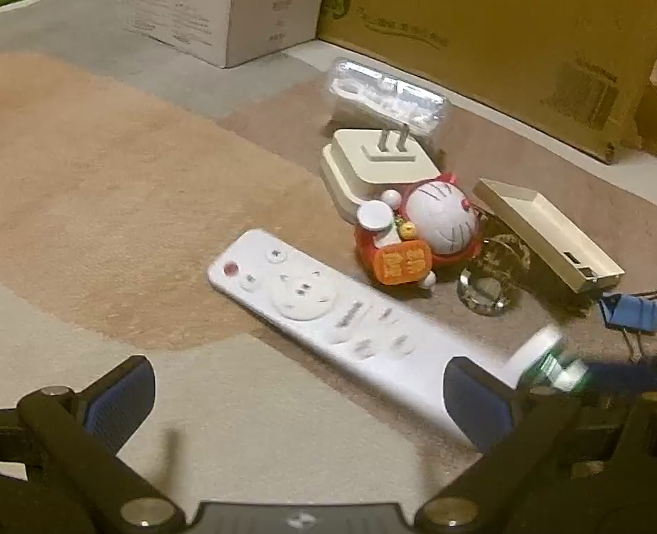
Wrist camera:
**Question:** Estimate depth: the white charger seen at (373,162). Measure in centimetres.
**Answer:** 28.7 cm

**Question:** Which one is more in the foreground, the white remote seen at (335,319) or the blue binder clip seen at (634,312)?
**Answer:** the white remote

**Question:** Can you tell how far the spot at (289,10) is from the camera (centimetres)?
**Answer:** 42.2 cm

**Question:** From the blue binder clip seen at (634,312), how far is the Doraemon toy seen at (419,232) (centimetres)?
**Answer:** 14.2 cm

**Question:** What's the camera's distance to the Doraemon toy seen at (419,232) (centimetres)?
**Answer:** 25.2 cm

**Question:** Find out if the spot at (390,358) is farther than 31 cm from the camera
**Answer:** no

